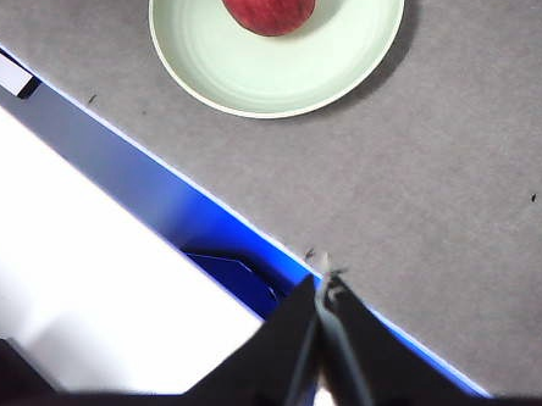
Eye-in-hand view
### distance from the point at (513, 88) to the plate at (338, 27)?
14.1 centimeters

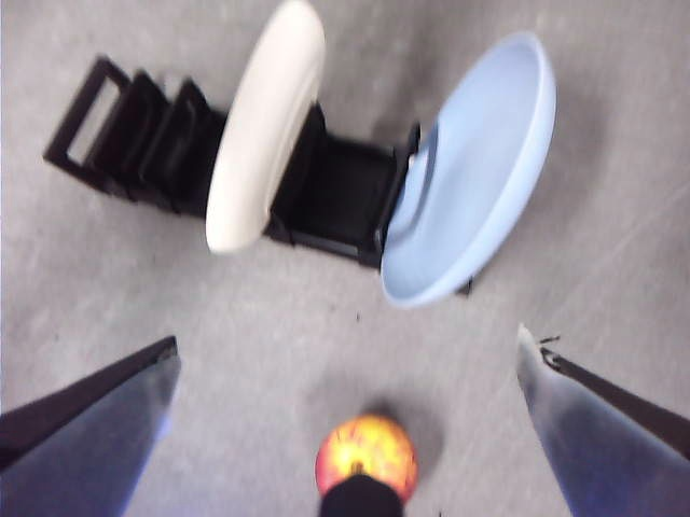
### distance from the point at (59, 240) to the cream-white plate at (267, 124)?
33.8 centimeters

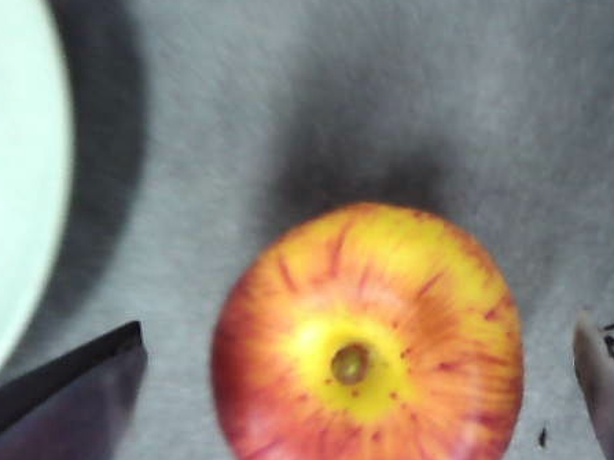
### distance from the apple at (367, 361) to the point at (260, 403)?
2.3 centimeters

